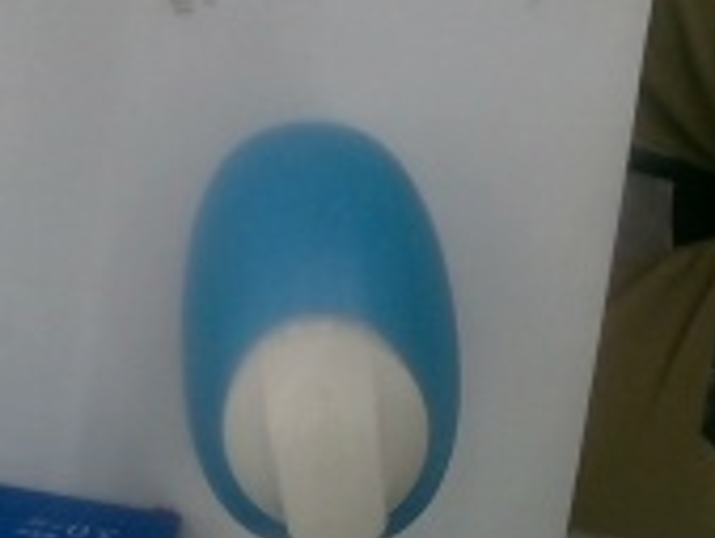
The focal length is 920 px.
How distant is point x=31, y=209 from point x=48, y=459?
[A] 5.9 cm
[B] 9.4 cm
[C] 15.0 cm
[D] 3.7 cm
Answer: B
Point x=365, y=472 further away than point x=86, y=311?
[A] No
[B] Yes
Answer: A
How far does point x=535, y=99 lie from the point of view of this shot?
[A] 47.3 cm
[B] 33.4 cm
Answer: B
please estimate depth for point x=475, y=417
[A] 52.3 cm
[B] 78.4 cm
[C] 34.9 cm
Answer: C
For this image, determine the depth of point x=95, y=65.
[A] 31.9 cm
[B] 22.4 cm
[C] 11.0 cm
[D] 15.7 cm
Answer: A
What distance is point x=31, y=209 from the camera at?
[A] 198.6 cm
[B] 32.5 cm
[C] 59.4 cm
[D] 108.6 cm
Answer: B
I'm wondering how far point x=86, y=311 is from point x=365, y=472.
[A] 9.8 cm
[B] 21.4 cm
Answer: B
